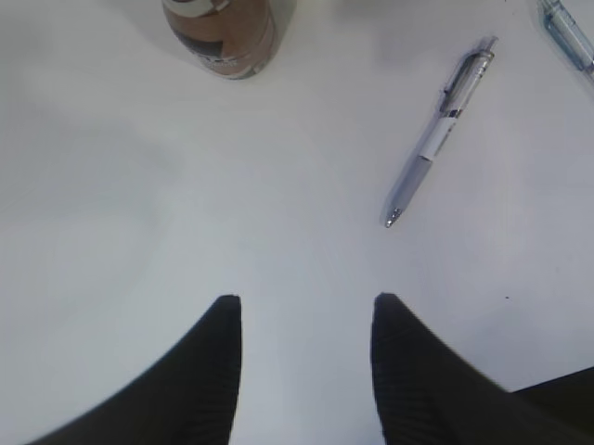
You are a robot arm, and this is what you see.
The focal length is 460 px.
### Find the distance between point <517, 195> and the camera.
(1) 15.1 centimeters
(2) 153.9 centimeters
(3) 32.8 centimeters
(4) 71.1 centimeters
(3)

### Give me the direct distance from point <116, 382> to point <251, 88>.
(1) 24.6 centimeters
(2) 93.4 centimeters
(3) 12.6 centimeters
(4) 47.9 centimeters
(1)

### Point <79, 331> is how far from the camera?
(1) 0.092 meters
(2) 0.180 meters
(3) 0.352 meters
(3)

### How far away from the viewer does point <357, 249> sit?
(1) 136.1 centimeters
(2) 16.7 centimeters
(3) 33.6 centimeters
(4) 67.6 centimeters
(3)

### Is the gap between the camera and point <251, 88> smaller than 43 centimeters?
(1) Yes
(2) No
(1)

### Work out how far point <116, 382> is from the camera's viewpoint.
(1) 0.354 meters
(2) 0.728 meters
(1)

